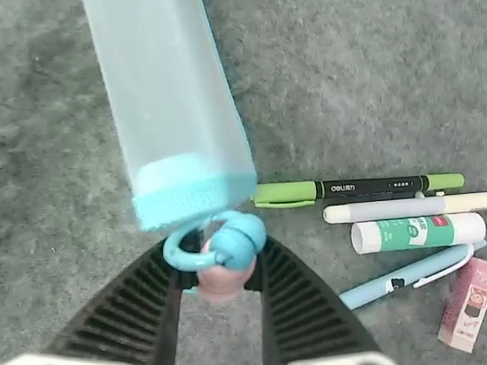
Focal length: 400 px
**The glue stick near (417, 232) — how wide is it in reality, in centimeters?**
1.8

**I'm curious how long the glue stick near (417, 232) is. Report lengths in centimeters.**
8.7

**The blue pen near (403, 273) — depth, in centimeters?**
26.0

